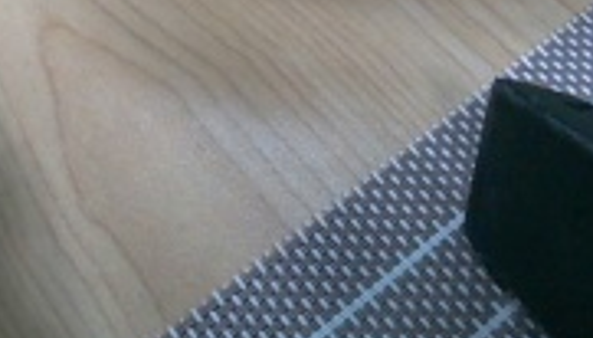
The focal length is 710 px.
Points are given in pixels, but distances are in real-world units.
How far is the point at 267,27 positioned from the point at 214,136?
0.073 feet

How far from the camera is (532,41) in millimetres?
128

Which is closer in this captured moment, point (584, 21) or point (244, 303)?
point (244, 303)

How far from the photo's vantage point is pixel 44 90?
107mm

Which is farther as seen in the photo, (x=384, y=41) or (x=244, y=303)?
(x=384, y=41)

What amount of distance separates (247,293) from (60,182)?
31mm

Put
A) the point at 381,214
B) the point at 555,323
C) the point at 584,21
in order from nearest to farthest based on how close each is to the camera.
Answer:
the point at 555,323, the point at 381,214, the point at 584,21

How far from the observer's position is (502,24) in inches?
5.06

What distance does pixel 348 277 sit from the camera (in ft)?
0.347

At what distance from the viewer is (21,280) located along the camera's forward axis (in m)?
0.096

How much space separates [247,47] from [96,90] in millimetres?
26

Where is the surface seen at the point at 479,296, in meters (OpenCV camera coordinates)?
(0.024, 0.017, 0.109)

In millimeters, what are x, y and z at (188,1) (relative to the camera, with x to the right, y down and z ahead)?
(-18, -28, 119)

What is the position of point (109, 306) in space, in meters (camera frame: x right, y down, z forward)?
(-0.026, 0.019, 0.097)

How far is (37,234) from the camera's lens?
0.099 m

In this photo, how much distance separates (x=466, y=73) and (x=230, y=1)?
0.040 metres

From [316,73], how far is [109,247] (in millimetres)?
43

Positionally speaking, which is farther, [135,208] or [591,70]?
[591,70]

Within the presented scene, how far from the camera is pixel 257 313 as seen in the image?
10.1cm

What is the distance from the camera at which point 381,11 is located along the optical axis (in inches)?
4.92

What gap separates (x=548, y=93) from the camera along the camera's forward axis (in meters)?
0.090

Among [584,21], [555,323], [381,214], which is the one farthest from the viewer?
[584,21]
